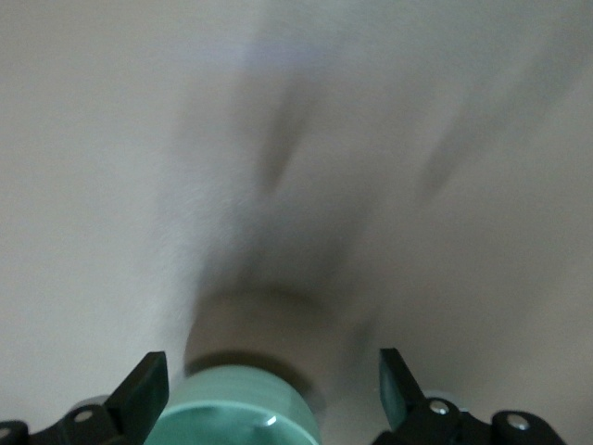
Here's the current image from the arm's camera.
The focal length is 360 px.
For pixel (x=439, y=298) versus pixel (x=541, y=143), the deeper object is pixel (x=439, y=298).
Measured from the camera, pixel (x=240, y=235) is 226 mm away.
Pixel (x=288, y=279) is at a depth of 238 mm.
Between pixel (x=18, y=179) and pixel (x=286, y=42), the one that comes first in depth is pixel (x=286, y=42).
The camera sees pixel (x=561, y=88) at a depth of 178 mm.
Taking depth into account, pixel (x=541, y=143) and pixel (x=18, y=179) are 303 mm apart.
